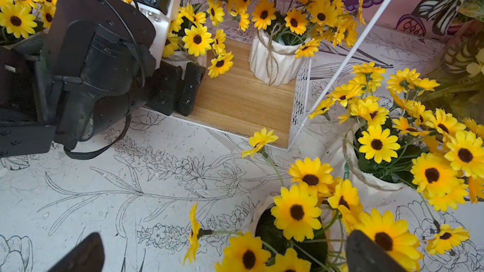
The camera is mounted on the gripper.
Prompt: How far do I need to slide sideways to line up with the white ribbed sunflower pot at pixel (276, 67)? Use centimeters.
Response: 8.2 cm to the right or so.

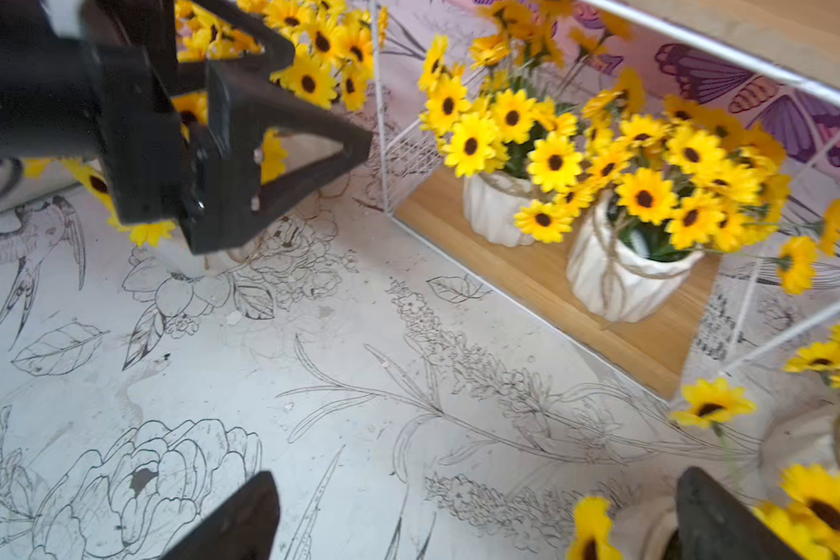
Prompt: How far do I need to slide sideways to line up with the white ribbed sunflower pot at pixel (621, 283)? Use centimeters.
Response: 11.2 cm to the right or so.

